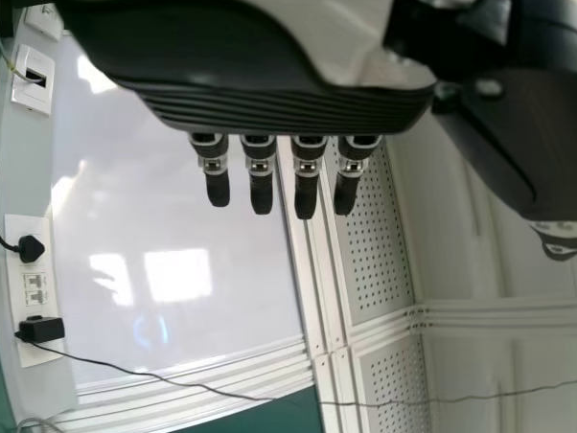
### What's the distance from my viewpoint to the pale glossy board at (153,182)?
577 mm

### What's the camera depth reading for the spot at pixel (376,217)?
836 mm

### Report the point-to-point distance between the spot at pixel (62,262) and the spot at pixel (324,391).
504 mm

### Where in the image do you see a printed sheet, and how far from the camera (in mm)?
The camera can't see the printed sheet from here.

